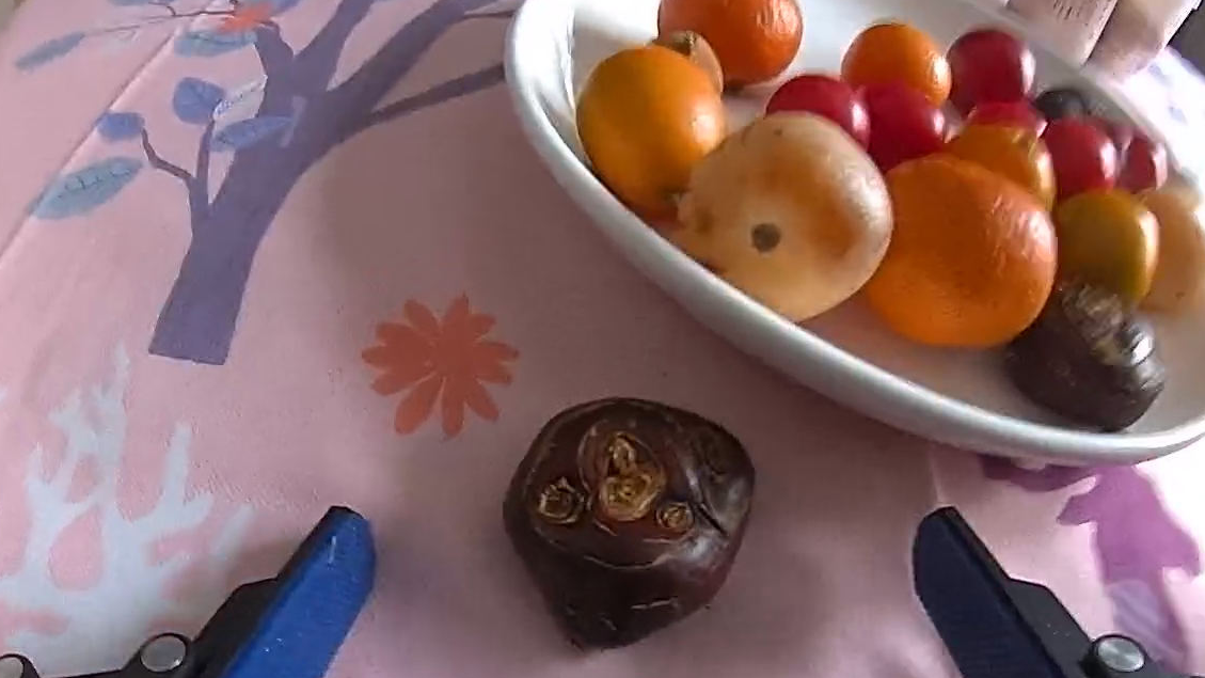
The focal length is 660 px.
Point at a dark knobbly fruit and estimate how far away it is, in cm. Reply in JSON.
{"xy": [631, 500], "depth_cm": 10.3}
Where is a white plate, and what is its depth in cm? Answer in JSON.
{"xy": [596, 9], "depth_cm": 19.8}
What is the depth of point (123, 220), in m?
0.14
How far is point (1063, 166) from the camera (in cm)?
16.4
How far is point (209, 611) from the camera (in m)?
0.09
